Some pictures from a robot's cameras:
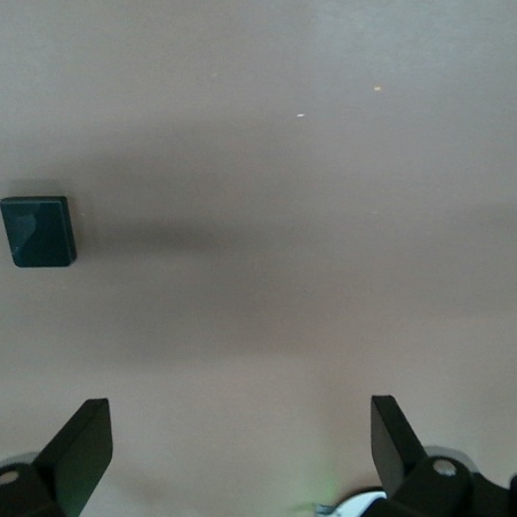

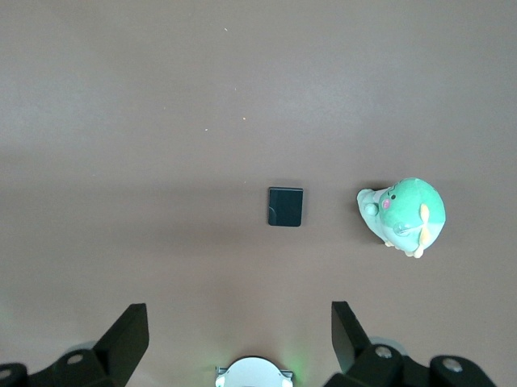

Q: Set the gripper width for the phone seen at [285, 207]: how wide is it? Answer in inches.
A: 2.8
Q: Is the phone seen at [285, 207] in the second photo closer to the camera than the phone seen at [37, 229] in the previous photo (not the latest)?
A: No.
